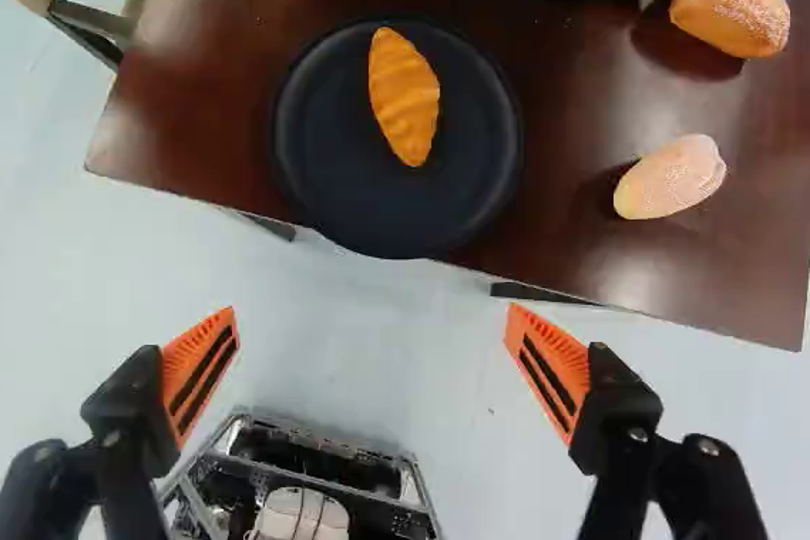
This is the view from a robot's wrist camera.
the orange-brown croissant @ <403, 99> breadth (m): 0.06
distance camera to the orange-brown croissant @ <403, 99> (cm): 30
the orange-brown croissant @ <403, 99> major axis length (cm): 12
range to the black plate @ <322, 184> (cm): 34
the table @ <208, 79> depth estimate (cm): 35
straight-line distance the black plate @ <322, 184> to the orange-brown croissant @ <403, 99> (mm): 109
